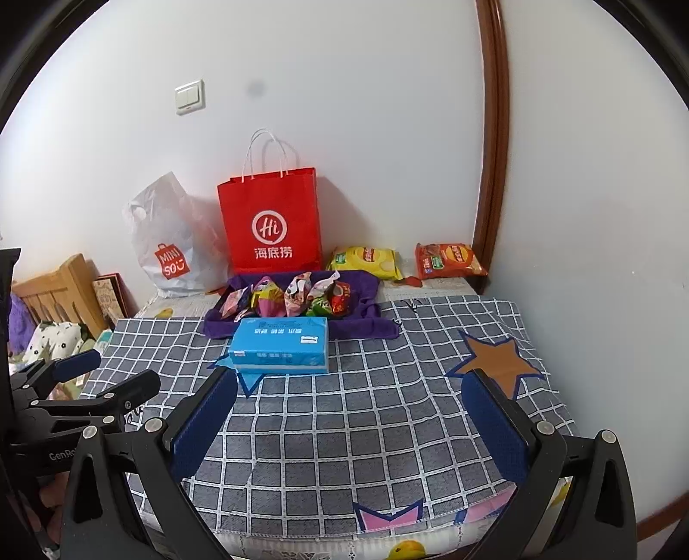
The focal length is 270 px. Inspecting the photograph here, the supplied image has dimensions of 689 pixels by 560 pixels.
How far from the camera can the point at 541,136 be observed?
39.3cm

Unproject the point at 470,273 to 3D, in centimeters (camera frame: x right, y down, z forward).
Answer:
(33.0, -5.6, 67.8)

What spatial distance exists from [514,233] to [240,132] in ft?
2.448

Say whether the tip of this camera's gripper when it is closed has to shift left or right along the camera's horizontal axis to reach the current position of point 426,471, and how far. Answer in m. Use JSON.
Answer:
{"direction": "right", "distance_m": 0.092}

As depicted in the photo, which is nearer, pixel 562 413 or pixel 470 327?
pixel 562 413

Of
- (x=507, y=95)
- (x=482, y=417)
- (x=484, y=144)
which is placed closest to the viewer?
(x=482, y=417)

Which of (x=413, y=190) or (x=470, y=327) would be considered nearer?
(x=470, y=327)

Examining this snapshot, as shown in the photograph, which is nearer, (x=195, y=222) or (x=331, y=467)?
(x=331, y=467)

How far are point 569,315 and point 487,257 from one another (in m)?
0.359

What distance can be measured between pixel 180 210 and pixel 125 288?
0.562 m

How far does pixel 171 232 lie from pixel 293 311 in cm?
35.7

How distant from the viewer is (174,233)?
0.516 meters

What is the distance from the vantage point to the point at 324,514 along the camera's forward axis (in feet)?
0.727

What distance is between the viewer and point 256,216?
56.8cm

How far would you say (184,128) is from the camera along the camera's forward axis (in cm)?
50.2

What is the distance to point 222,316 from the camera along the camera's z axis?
0.511 metres

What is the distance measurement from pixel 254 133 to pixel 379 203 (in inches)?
14.96

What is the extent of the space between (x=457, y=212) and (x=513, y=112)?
1.121ft

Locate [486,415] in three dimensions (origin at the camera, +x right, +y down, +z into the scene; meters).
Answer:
(0.052, 0.047, 0.084)

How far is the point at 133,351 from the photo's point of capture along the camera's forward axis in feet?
1.394

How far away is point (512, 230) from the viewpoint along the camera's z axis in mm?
590

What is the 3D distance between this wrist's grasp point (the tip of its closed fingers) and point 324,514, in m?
0.232

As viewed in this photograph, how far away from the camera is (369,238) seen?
73.1cm

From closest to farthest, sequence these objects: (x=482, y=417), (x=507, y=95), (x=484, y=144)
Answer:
(x=482, y=417)
(x=507, y=95)
(x=484, y=144)

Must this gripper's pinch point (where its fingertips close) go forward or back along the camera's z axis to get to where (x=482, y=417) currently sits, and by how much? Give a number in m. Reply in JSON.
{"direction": "back", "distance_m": 0.042}

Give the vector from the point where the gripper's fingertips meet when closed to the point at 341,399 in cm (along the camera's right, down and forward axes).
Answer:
(-1.4, 11.8, 24.0)

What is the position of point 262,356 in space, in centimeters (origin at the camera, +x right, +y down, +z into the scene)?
(-13.4, 9.7, 38.5)
